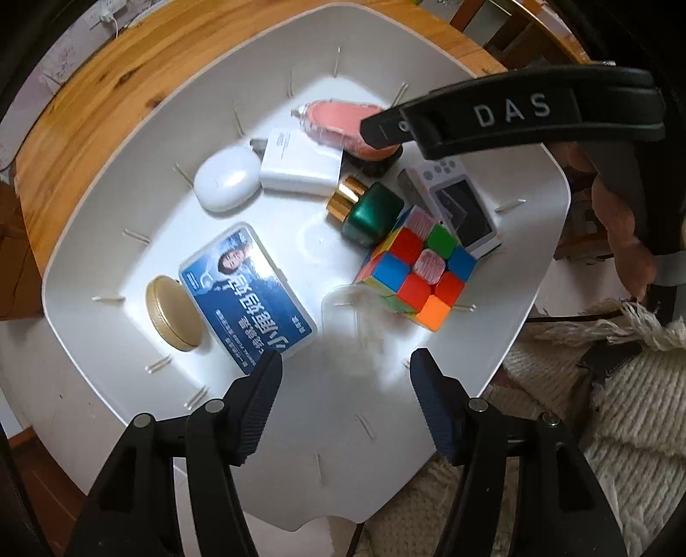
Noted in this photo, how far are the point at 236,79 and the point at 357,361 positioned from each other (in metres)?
0.220

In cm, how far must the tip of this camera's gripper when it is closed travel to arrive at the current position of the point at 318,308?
6.3

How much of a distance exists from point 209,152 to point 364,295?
16.2 centimetres

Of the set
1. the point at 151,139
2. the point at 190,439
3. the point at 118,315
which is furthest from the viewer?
the point at 118,315

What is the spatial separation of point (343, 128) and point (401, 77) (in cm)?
8.7

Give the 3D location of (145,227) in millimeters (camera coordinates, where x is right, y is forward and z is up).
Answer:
(-148, 152, 44)

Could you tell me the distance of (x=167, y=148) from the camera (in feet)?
0.400

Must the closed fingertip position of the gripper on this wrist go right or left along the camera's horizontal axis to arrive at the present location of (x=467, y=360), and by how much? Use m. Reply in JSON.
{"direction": "right", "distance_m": 0.076}

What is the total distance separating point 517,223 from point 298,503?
0.899 feet

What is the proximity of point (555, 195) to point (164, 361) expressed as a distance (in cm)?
32.8

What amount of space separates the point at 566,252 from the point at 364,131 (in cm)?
133.2

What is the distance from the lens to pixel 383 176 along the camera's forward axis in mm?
198

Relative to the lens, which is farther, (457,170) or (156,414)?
(457,170)

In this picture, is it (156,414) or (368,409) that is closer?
(156,414)

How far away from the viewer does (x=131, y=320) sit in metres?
0.159

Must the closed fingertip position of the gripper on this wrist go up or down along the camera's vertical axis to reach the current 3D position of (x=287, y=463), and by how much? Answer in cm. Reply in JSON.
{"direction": "down", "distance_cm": 9.8}

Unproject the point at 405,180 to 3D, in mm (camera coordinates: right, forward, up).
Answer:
(47, 187, 82)

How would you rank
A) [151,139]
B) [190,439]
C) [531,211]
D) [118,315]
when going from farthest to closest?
[531,211] → [118,315] → [151,139] → [190,439]

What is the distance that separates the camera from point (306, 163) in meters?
0.163

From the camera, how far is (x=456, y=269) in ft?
0.483

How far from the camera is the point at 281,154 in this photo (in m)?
0.160

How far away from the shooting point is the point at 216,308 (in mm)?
145

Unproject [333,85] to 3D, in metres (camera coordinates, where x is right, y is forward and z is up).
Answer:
(-0.010, 0.195, 0.189)

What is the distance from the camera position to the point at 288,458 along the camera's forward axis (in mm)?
170

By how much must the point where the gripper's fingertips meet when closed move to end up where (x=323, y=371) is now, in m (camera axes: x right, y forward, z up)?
(-0.015, 0.056, -0.028)

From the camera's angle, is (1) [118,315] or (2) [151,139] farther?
(1) [118,315]

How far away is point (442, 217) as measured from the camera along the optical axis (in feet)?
0.592
